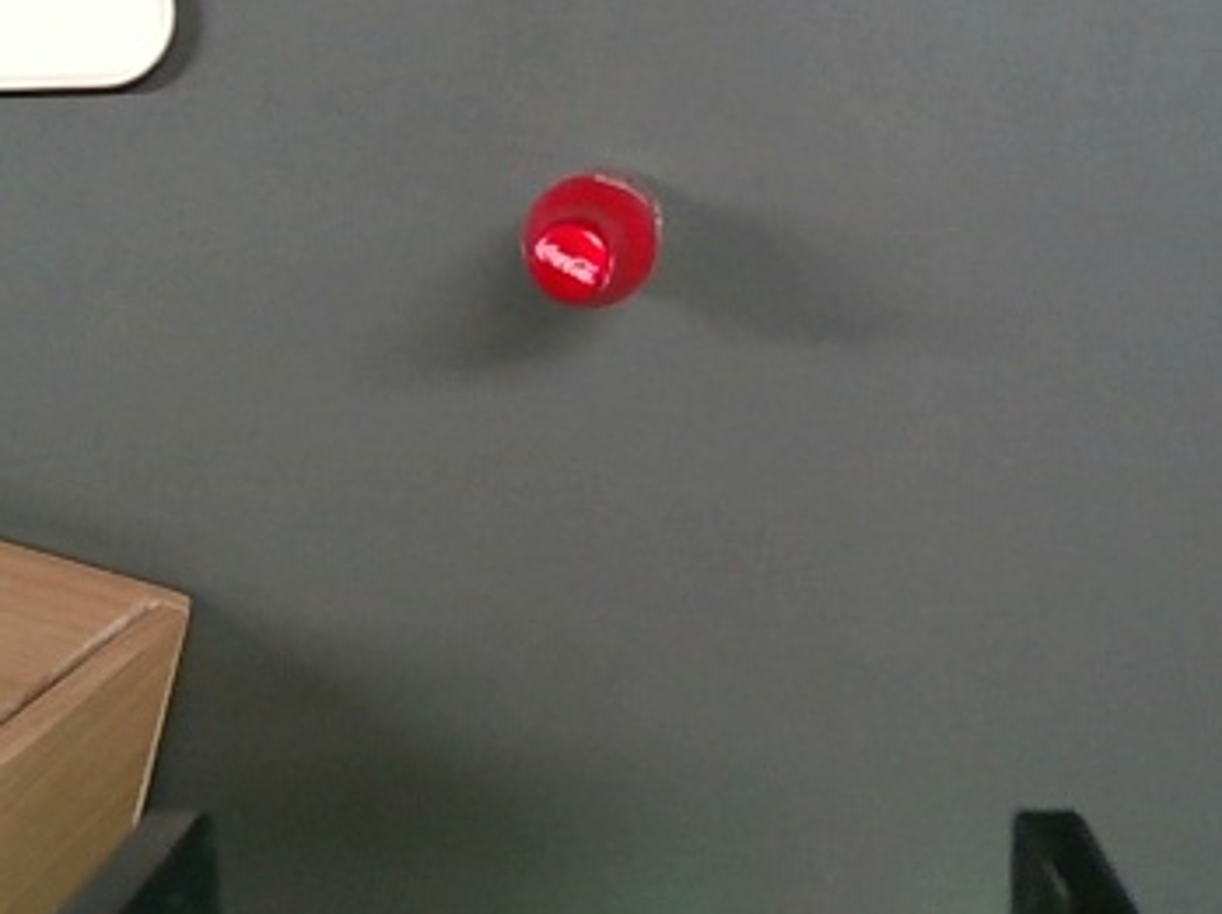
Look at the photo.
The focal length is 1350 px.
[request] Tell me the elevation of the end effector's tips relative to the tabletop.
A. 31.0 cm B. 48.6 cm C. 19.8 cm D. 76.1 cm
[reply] B. 48.6 cm
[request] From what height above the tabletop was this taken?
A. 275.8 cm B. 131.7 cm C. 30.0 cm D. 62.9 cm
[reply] D. 62.9 cm
